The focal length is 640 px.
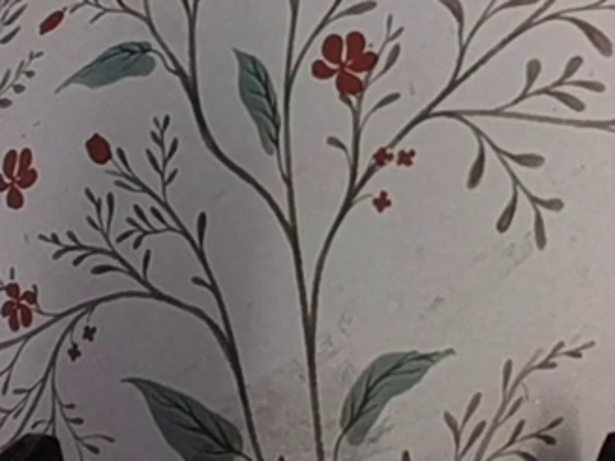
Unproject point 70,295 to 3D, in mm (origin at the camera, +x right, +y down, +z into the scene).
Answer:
(-58, 17, 151)

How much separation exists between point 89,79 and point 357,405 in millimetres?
109

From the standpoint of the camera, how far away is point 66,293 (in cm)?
15.1

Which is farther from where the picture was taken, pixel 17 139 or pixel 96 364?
pixel 17 139

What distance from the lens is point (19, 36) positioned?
0.18m

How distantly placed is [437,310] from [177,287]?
0.06 meters

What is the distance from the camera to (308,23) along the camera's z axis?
5.72 inches

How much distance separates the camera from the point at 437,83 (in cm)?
13.3

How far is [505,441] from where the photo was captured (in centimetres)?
11.5

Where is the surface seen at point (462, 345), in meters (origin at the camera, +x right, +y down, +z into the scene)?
(0.030, 0.023, 0.121)

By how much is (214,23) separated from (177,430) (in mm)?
98

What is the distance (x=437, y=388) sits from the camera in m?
0.12

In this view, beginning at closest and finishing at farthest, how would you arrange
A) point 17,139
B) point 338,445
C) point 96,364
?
1. point 338,445
2. point 96,364
3. point 17,139

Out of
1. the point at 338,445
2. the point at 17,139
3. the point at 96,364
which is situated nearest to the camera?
the point at 338,445

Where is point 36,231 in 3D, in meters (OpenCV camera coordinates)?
(-0.071, 0.001, 0.158)

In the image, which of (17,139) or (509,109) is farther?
(17,139)

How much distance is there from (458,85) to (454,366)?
5.9 cm

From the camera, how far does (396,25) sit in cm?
13.8

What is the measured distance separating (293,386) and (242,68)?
74 mm

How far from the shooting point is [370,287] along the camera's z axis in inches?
5.07

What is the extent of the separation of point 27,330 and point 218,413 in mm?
57

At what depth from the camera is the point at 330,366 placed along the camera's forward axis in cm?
12.8
